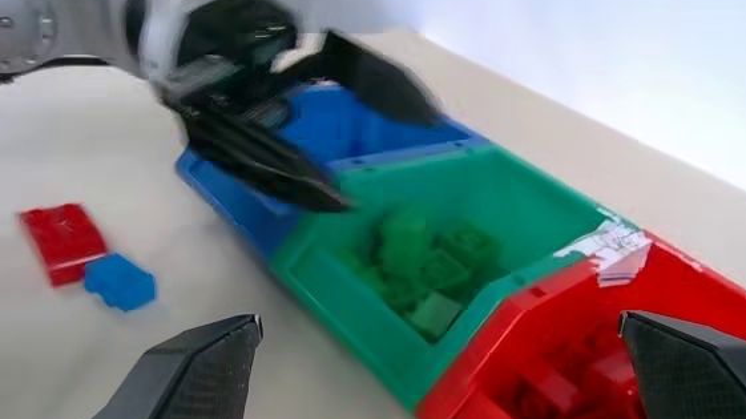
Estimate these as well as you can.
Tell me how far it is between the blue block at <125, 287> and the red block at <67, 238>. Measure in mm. ~55 mm
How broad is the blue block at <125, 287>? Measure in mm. ~26 mm
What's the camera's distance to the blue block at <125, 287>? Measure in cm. ~27.4 cm
